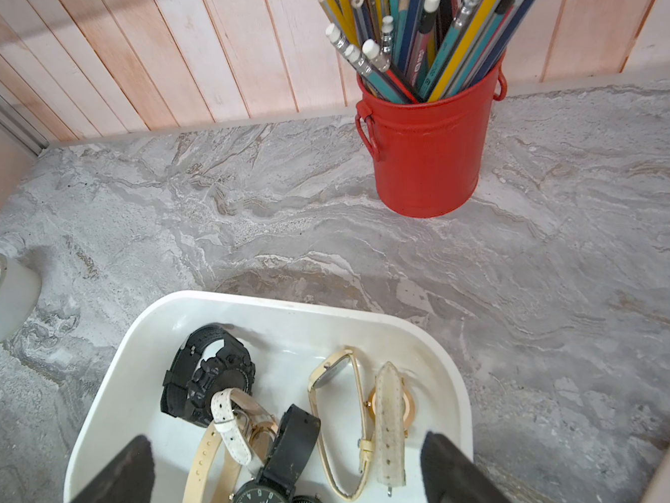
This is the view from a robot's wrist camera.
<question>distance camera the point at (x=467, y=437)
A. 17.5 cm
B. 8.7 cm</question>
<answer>A</answer>
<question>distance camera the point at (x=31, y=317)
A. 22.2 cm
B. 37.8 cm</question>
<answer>B</answer>
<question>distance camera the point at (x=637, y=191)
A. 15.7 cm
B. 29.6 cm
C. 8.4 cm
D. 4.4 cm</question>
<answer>B</answer>
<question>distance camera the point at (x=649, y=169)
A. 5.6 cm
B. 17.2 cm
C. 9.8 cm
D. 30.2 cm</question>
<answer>D</answer>
